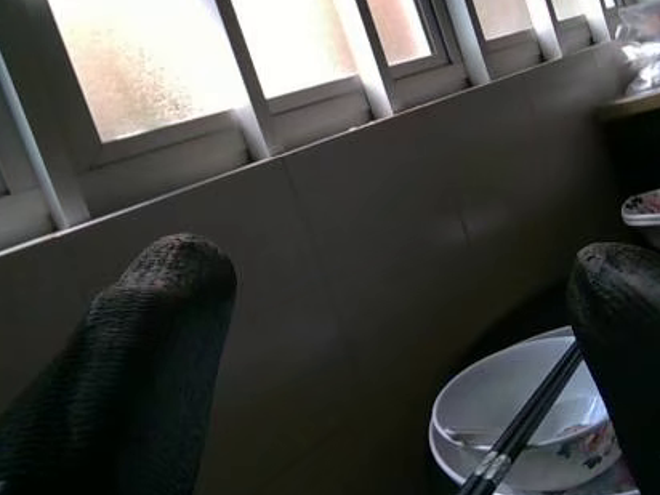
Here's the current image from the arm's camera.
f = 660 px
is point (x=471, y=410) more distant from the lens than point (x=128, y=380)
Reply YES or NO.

YES

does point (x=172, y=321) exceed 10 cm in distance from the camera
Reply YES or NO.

NO

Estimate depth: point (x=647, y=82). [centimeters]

Approximately 89.6 cm

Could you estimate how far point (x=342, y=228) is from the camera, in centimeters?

Approximately 59.4 cm

